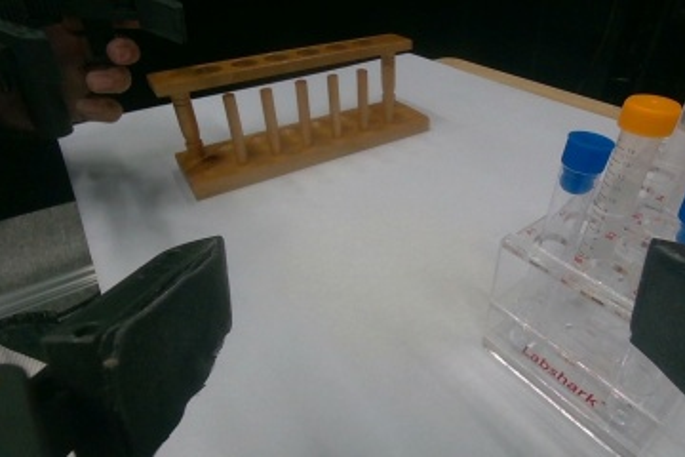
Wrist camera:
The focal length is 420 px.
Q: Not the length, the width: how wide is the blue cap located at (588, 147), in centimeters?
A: 1.5 cm
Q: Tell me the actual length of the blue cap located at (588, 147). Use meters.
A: 0.022 m
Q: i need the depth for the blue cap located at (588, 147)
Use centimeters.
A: 14.4 cm
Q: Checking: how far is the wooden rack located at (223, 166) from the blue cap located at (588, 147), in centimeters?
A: 29.4 cm
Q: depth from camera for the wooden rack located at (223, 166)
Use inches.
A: 13.8 in
